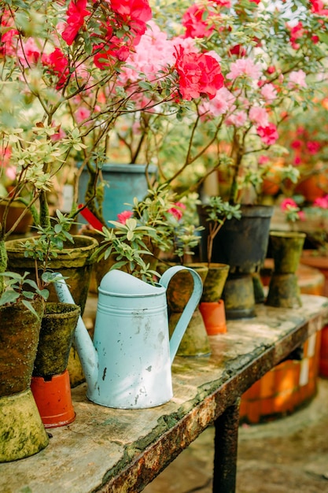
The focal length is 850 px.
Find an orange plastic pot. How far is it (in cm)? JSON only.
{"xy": [53, 399], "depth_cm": 173.5}
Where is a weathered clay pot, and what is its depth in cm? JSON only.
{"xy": [62, 264], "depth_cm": 187.0}
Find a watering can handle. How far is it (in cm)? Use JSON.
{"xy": [187, 307], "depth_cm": 195.5}
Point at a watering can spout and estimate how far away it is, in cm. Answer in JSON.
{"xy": [80, 337], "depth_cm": 182.1}
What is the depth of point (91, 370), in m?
1.842
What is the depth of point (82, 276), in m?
1.940
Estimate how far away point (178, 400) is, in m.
1.894
